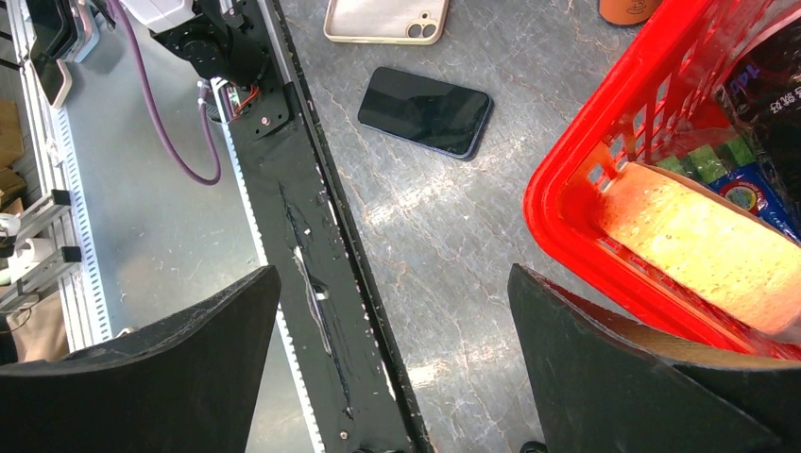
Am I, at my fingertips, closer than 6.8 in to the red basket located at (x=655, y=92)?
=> Yes.
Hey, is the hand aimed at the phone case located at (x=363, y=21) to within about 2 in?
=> No.
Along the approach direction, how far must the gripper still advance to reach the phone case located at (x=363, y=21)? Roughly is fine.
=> 16 in.
